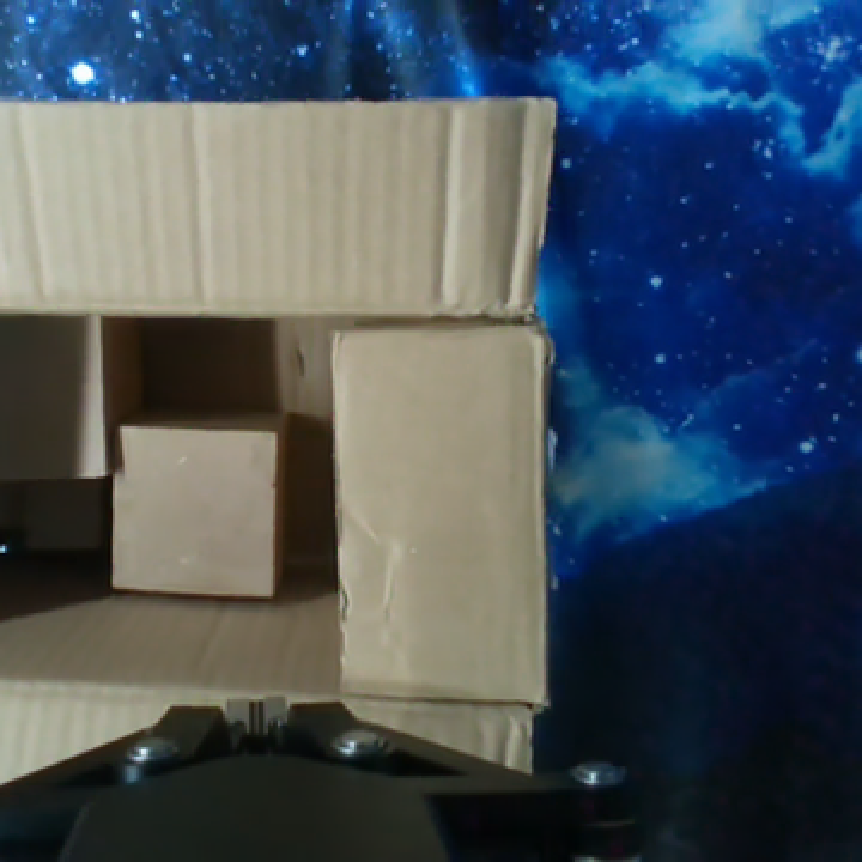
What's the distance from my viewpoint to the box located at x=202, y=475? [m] 0.374 metres
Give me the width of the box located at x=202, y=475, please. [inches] 2.3 inches
